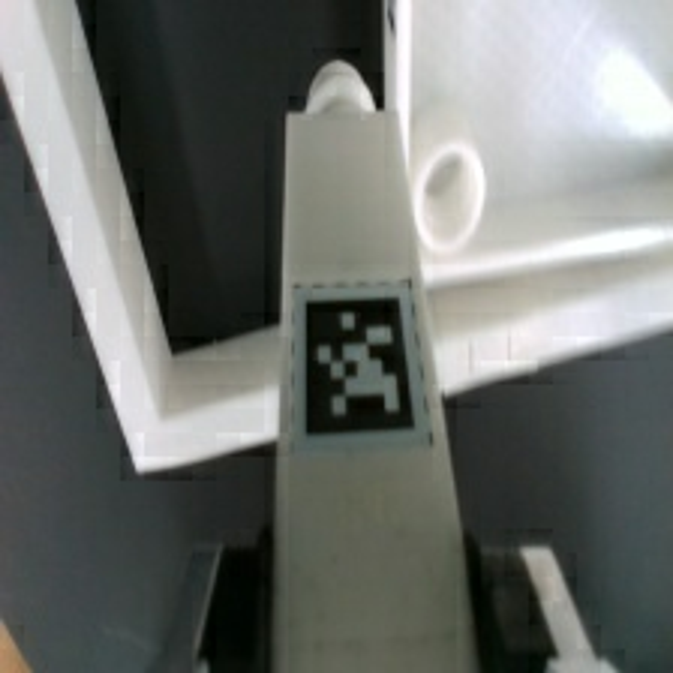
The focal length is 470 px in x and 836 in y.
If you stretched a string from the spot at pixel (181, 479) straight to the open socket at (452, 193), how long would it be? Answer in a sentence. distance from the spot at pixel (181, 479) to the open socket at (452, 193) is roughly 200 mm
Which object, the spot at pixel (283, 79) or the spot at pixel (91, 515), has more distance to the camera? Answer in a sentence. Of the spot at pixel (283, 79) and the spot at pixel (91, 515), the more remote from the camera is the spot at pixel (91, 515).
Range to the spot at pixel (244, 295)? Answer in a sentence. Looking through the camera, the spot at pixel (244, 295) is about 264 mm away.
